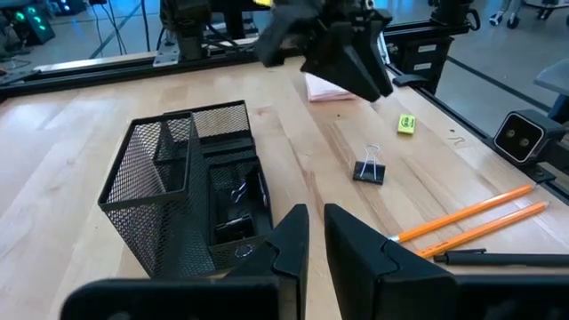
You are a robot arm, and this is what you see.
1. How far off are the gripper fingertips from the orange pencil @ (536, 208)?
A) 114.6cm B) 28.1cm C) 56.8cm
B
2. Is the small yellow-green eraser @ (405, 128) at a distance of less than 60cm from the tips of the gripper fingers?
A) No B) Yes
B
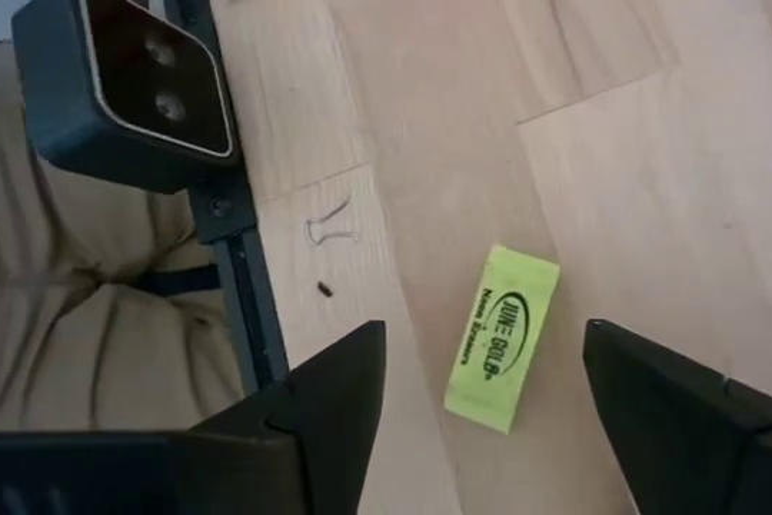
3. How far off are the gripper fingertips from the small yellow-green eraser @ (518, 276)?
2.5cm.
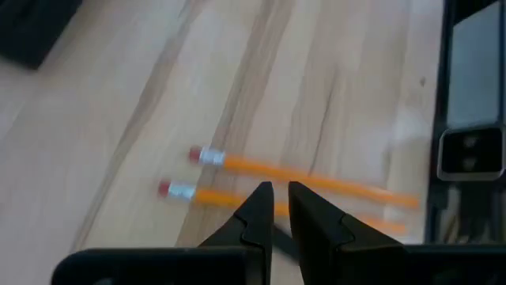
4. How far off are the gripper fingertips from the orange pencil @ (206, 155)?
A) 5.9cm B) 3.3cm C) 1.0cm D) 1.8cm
A
